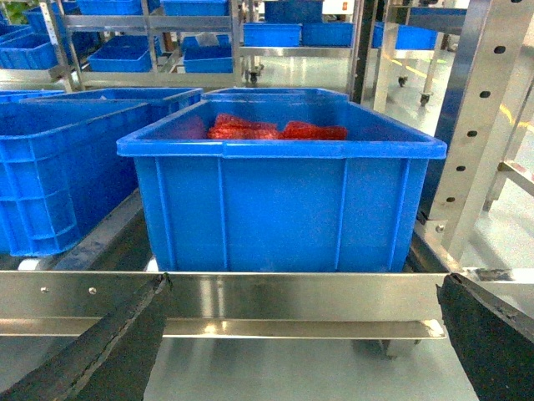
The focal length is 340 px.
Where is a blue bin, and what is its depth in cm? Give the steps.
Pixel: (230, 205)
Edge pixels: (140, 183), (422, 187)
Span in the image = sqrt((422 - 140)**2 + (187 - 183)**2) = 282 px
Physical span ~ 30.6 cm
Distance from the camera = focal length * physical span / span in the image = 340 * 30.6 / 282 = 36.9 cm
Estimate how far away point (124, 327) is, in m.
0.076
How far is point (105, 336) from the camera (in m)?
0.073
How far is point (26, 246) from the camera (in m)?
0.441
